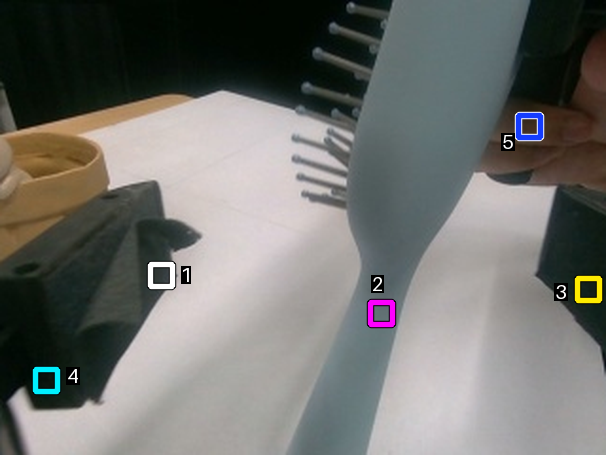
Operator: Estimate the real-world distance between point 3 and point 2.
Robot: 5.4 cm
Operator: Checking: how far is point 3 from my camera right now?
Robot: 7.4 cm
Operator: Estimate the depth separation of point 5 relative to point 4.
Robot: 11.6 cm
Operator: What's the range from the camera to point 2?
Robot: 11.6 cm
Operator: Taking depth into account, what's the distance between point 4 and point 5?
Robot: 20.5 cm
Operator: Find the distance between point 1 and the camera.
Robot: 9.4 cm
